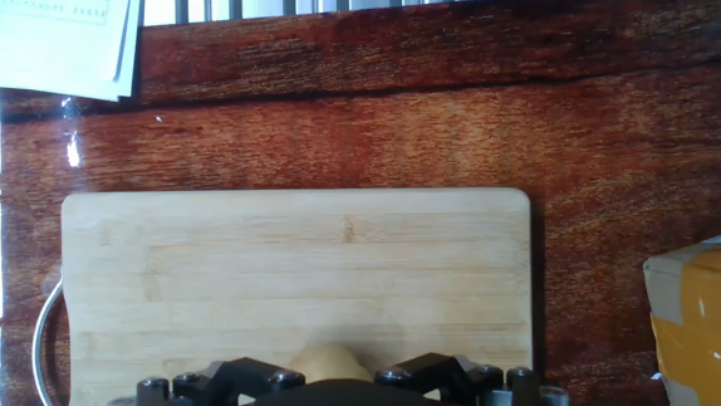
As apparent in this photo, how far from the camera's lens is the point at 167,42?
0.42m

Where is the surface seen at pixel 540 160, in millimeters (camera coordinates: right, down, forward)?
(135, -32, 430)

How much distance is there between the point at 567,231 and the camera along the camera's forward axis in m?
0.43

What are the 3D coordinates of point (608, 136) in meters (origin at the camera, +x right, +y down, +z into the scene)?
(0.186, -0.050, 0.431)

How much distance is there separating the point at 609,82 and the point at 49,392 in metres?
0.47

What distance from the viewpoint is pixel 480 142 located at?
0.43 meters

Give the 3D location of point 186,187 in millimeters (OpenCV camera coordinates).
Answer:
(-129, -11, 420)

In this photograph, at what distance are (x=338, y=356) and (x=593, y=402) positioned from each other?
203 millimetres

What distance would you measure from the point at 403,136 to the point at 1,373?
0.34 m

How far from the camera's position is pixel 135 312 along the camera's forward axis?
1.317 ft

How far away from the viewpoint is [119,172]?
41.8cm

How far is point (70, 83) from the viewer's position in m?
0.41

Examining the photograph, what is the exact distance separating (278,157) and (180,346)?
0.501 ft

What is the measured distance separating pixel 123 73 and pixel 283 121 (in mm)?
121

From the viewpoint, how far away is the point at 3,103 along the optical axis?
41.5 cm

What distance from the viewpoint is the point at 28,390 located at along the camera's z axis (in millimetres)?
416

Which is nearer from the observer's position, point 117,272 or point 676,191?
point 117,272

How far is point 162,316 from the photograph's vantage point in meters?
0.40

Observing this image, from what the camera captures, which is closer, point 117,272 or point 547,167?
point 117,272

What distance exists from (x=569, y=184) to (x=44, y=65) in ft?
1.31
